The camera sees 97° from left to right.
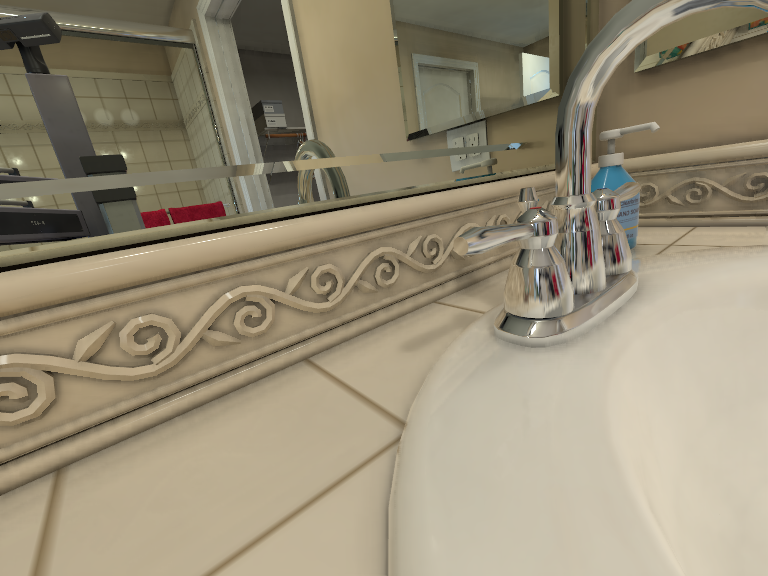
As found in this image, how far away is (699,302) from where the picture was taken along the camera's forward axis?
270 millimetres

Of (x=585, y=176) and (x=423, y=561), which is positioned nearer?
(x=423, y=561)

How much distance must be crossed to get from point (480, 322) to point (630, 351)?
0.09 meters

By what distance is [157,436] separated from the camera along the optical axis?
21.1cm

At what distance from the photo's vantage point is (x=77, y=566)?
13.6 cm

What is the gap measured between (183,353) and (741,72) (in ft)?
2.41

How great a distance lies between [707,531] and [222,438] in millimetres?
288

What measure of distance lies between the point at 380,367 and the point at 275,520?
124 mm

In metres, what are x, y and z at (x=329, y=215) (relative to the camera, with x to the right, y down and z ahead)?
(-0.046, -0.061, 0.286)

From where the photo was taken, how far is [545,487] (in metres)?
0.12

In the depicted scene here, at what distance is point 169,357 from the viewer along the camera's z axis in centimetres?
22.5

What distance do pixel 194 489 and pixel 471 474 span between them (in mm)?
133

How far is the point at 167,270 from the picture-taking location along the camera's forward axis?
21.7cm

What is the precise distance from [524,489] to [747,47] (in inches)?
26.15

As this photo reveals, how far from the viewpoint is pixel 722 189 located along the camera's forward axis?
19.21 inches

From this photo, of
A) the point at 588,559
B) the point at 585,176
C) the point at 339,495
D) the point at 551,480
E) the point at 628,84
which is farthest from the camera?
the point at 628,84

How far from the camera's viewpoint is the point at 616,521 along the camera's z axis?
0.11 m

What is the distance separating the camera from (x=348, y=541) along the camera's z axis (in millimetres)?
129

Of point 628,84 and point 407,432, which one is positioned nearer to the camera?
point 407,432

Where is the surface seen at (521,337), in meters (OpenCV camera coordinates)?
(0.086, 0.031, 0.214)

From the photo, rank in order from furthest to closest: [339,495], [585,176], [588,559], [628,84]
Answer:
[628,84]
[585,176]
[339,495]
[588,559]

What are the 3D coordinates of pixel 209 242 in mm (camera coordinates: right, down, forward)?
(-117, -31, 230)

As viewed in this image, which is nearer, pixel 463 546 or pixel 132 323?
pixel 463 546
